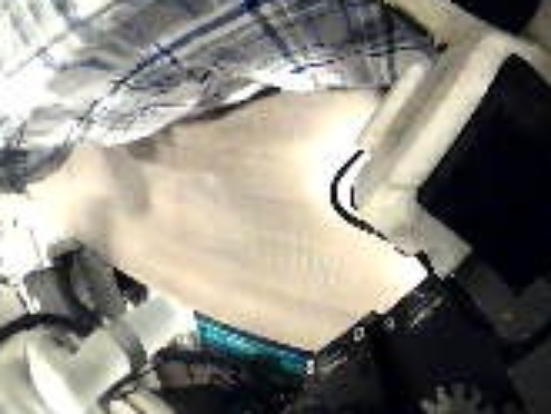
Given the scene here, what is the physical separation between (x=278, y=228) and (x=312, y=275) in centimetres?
5.9

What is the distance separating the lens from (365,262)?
0.738 ft

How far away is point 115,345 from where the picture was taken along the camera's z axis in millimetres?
373

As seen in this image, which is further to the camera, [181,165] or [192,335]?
[192,335]

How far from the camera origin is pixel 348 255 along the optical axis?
0.757 feet

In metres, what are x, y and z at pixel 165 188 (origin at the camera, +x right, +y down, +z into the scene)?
(-0.144, -0.021, 0.315)

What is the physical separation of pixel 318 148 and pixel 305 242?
92 mm

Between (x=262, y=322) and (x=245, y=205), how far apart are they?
0.497 ft

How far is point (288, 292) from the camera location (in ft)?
0.895

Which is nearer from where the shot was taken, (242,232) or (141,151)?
(242,232)

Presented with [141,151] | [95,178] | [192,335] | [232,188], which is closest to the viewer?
[232,188]

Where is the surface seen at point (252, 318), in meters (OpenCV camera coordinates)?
(-0.030, 0.142, 0.311)

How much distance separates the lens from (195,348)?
535mm

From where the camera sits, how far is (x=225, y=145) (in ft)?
0.841

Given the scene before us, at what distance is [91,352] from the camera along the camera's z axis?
0.341m

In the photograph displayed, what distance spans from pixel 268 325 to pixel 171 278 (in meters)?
0.162

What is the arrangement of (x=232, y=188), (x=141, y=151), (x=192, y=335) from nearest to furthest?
(x=232, y=188) → (x=141, y=151) → (x=192, y=335)

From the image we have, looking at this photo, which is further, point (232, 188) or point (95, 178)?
point (95, 178)

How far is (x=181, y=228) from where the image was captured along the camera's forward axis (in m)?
0.321

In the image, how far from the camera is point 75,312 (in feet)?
4.560

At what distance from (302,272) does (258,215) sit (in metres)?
0.073

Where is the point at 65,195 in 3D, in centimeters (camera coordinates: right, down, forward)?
(-49.9, -1.1, 49.6)

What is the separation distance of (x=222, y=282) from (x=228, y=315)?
0.053 meters
